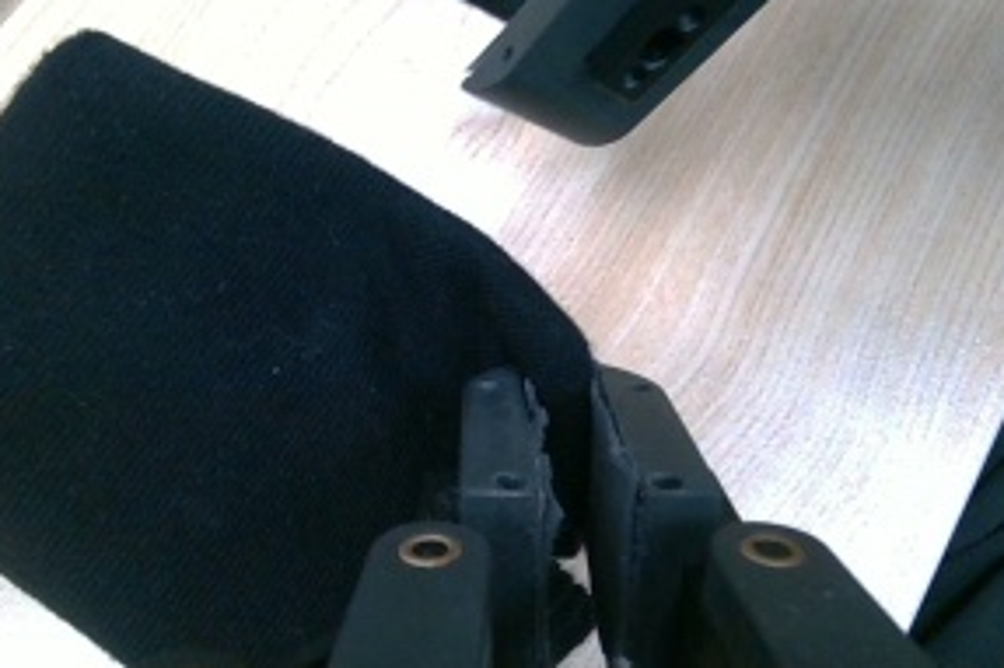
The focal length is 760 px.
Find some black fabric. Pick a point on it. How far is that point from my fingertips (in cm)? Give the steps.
Where the fingertips would meet: pixel (544, 438), depth: about 11.4 cm
Black fabric: pixel (176, 327), depth: about 8.3 cm
Forward = object depth - fingertip depth = 8.3 - 11.4 = -3.1 cm
Right of the fingertips: about -4.3 cm
Down from the fingertips: about -1.4 cm
Total distance = sqrt(forward^2 + right^2 + down^2) = sqrt((-3.1)^2 + (-4.3)^2 + (-1.4)^2) = 5.5 cm
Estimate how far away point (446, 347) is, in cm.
9.1
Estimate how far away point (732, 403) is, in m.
0.139
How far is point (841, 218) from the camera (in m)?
0.146
